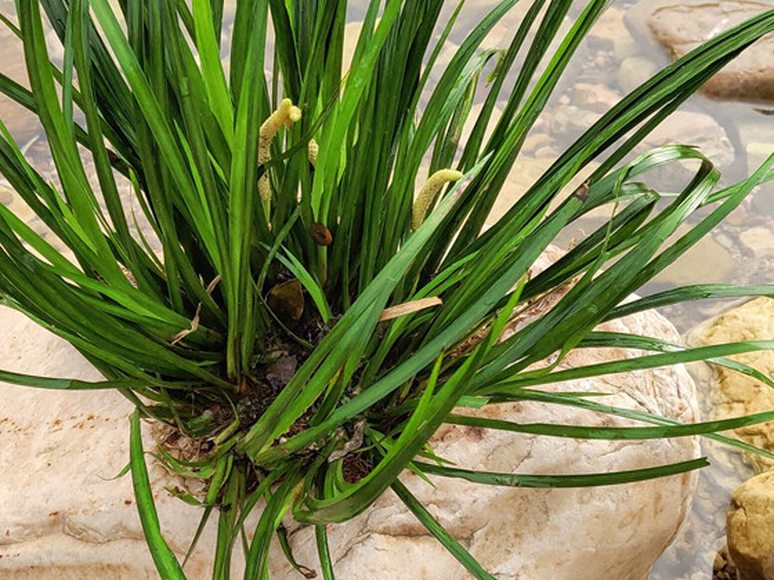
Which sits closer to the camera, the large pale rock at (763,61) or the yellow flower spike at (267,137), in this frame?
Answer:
yellow flower spike
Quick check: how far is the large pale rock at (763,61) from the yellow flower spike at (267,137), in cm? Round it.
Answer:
47
